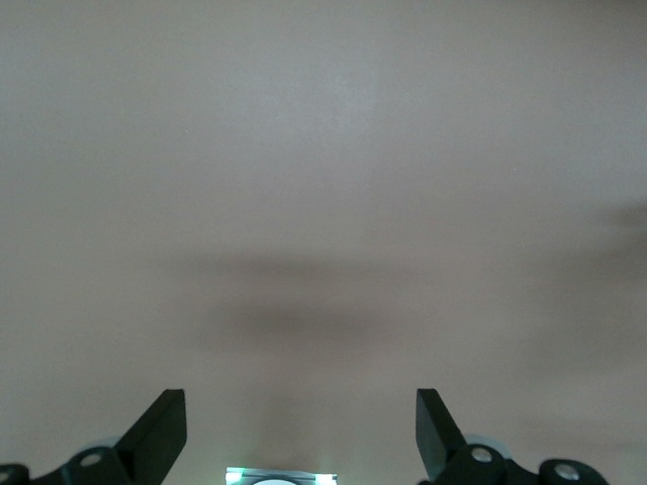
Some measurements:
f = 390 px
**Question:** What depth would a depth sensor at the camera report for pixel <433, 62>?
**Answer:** Approx. 54.4 cm.

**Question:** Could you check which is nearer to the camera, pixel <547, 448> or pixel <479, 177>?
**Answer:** Pixel <479, 177>.

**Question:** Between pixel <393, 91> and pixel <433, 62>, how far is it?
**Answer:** Approx. 6.7 cm.

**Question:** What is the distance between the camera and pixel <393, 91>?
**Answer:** Approx. 55.0 cm.

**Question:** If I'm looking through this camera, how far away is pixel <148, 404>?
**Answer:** Approx. 63.7 cm.

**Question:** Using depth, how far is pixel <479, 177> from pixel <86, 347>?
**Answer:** Approx. 66.1 cm.

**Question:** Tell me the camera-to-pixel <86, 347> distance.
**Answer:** Approx. 61.3 cm.

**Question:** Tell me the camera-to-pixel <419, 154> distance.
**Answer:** Approx. 57.0 cm.

